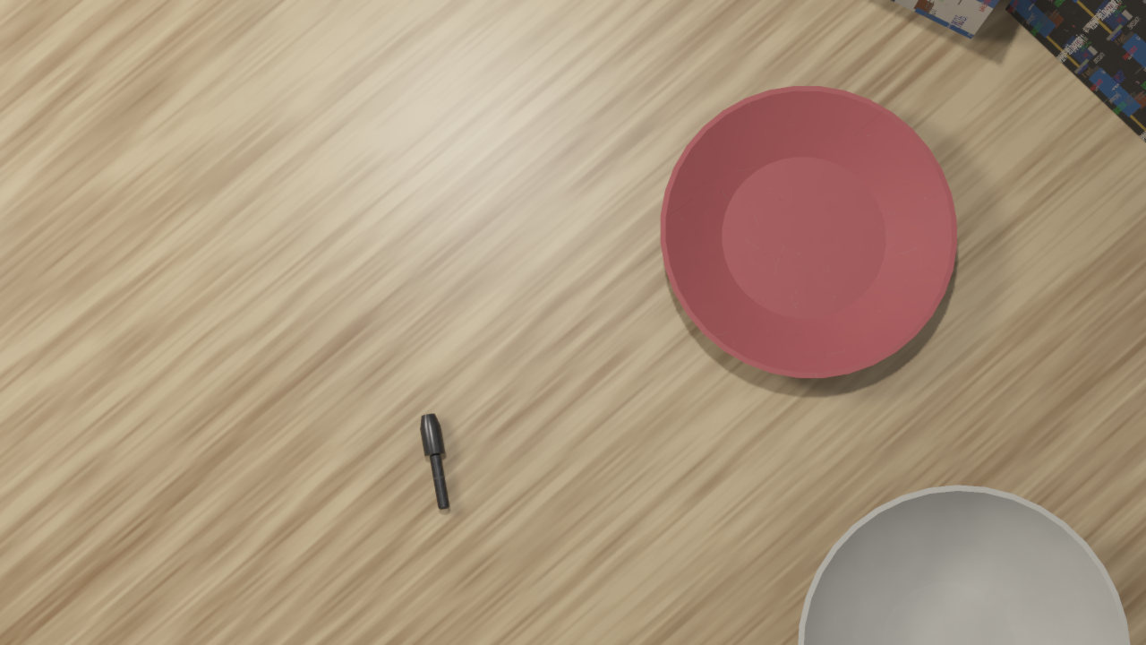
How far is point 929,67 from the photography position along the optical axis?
1.058 metres

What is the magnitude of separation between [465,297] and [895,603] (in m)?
0.286

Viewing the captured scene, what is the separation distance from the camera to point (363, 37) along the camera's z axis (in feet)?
3.476

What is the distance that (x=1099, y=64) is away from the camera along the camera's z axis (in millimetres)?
1020

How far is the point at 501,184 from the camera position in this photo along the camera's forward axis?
3.437 ft

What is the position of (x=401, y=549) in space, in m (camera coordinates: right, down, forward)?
(-0.093, 0.123, 1.019)

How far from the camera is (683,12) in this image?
3.484 feet

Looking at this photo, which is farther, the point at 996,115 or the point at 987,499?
the point at 996,115

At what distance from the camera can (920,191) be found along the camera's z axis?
103.1 cm

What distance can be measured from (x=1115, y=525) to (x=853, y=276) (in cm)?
19.5

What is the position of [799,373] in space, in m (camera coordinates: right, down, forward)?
(0.122, 0.027, 1.009)

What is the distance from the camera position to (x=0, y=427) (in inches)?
40.47

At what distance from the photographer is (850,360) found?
101.2 centimetres

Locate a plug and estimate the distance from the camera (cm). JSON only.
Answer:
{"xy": [434, 453], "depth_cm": 101.7}

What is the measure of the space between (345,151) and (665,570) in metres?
0.291

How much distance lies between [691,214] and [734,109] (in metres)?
0.062
